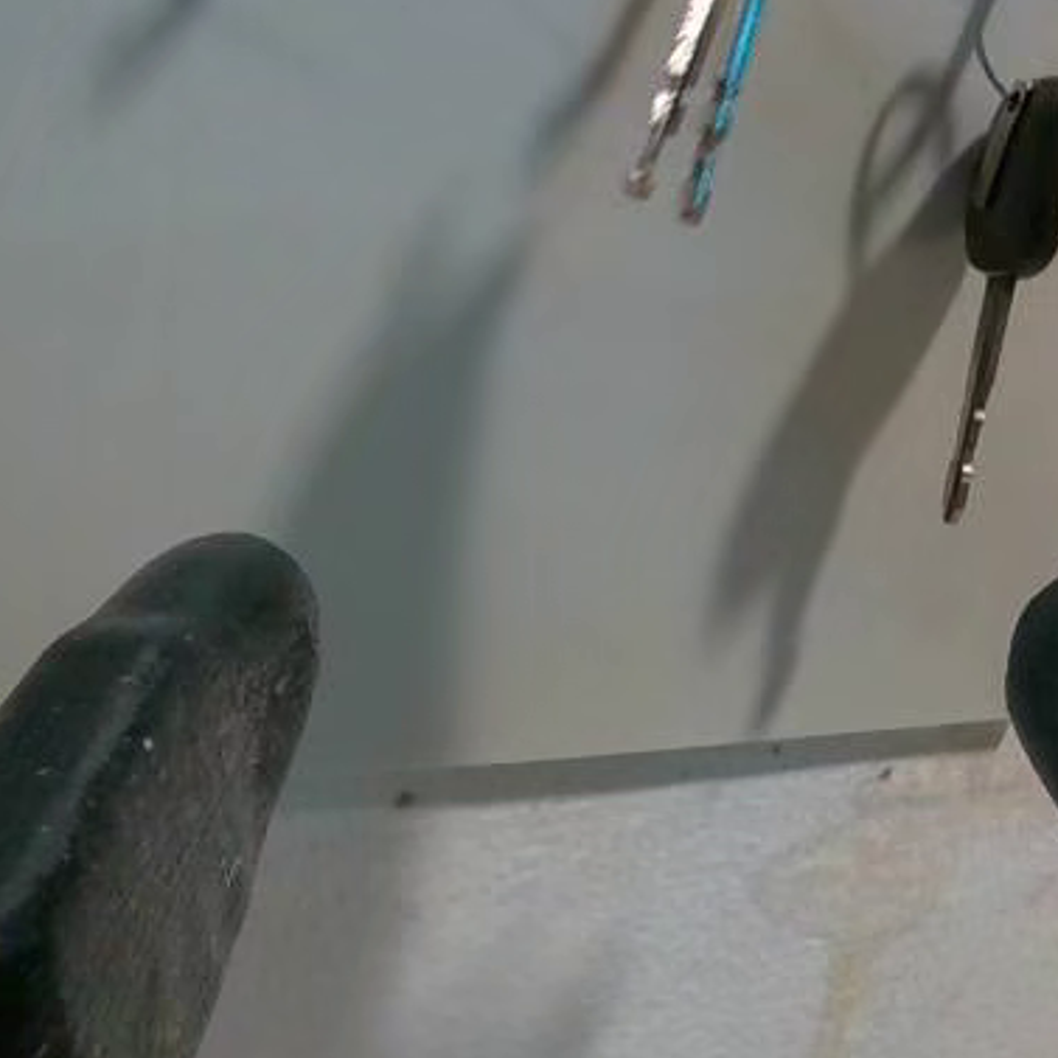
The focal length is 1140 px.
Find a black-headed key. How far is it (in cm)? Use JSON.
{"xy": [1025, 172], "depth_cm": 19.0}
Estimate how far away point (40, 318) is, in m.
0.161
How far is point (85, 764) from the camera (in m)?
0.064
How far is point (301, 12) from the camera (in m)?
0.159
